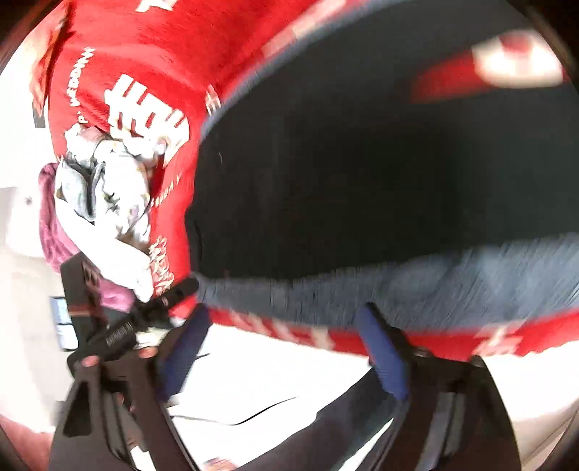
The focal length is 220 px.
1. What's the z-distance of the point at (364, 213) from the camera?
The point at (364, 213) sits about 15.0 centimetres away.
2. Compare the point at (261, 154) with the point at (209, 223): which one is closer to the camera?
The point at (261, 154), I think.
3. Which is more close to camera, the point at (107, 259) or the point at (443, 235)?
I'd say the point at (443, 235).
